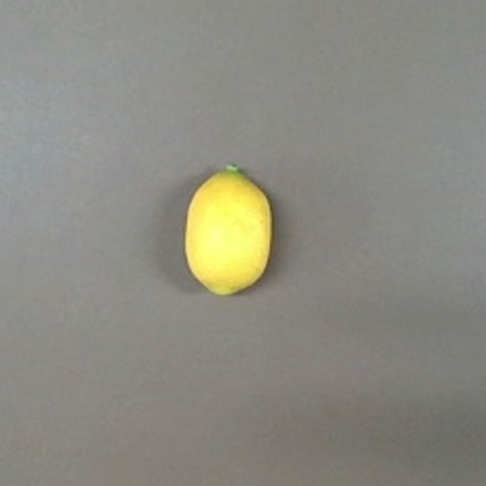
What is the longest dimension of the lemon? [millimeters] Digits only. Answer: 92
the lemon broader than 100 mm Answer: No
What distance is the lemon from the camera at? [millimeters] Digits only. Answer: 556
